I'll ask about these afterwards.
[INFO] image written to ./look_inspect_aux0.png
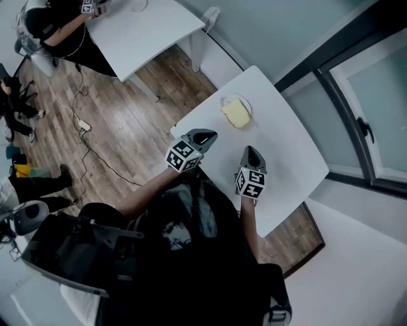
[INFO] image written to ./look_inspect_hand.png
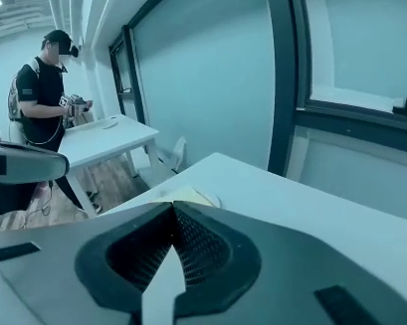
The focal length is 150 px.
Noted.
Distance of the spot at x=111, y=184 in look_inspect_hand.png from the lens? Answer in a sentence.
I'd say 159.7 cm.

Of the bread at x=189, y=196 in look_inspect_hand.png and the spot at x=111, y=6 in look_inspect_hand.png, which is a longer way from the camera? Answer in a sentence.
My answer is the spot at x=111, y=6 in look_inspect_hand.png.

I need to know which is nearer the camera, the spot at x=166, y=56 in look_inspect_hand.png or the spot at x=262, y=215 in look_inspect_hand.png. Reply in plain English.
The spot at x=262, y=215 in look_inspect_hand.png, by the look of it.

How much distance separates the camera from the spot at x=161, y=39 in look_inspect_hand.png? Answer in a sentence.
The depth is 95.2 cm.

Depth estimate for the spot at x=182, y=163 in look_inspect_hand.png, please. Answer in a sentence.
The depth is 153.2 cm.

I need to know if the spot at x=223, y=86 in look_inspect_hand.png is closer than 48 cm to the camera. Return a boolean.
False

